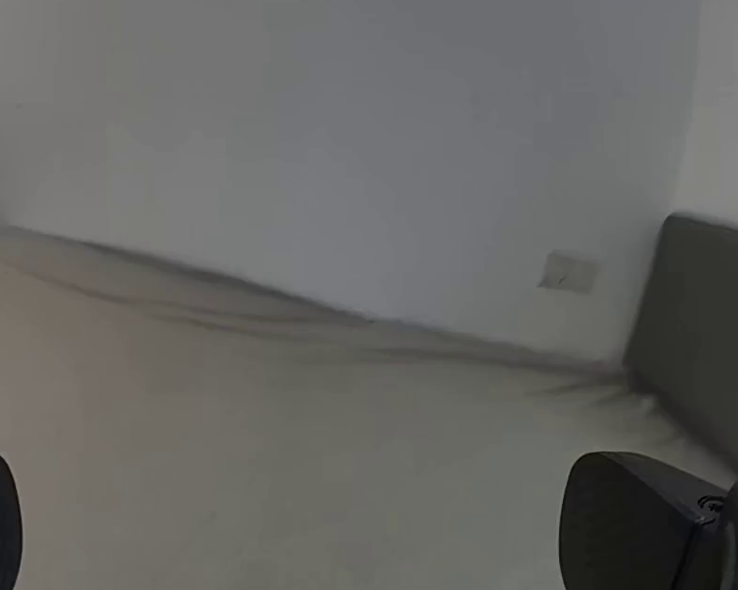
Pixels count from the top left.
the spot at 373,27 camera range (m): 1.3
depth reading for the spot at 390,228 (m): 1.5
less depth (the spot at 137,138 vs the spot at 713,266): spot at 713,266
the spot at 402,150 z distance from camera (m): 1.4
the spot at 138,395 range from camera (m): 0.8
